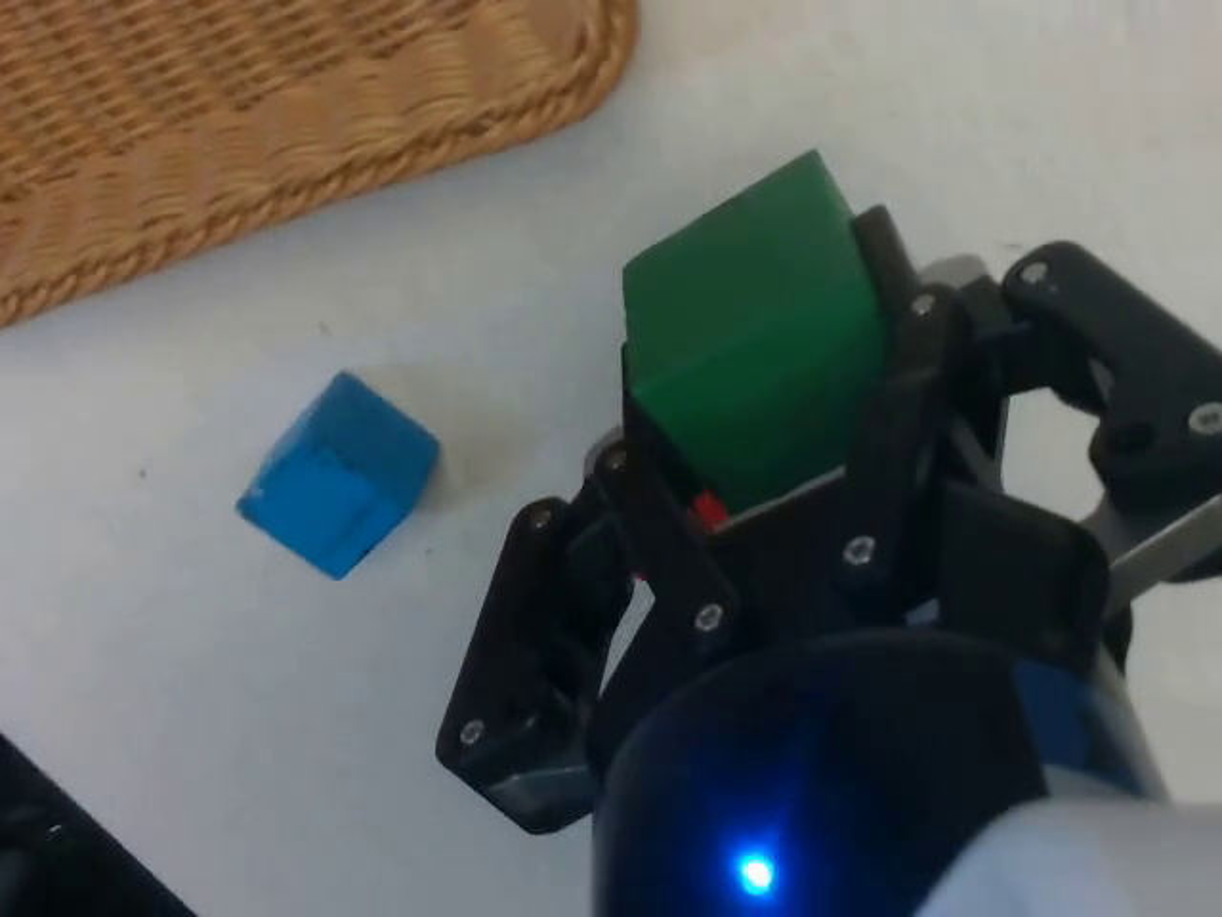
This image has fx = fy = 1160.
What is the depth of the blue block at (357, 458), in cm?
44.8
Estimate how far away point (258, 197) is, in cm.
34.7
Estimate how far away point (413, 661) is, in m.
0.541
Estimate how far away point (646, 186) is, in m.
0.403
